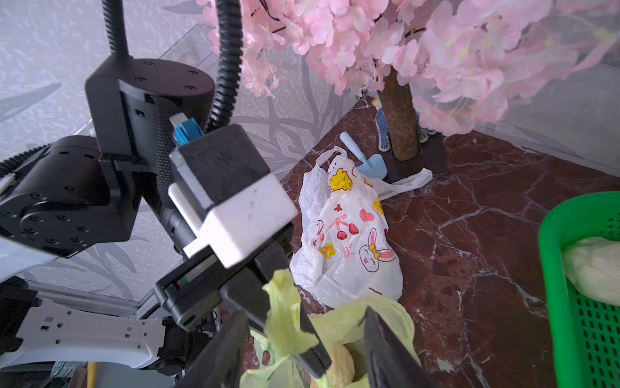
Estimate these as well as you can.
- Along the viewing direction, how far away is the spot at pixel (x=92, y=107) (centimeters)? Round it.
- About 13 cm.
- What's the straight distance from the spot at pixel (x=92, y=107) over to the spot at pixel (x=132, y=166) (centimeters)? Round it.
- Around 4 cm, point to point.
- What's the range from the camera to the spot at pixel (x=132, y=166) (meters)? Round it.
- The depth is 0.16 m.
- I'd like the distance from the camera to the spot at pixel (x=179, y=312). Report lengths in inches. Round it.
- I'd say 5 in.
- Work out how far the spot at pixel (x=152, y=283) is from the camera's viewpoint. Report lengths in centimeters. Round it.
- 73 cm, roughly.
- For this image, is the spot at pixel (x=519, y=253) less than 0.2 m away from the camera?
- Nope.
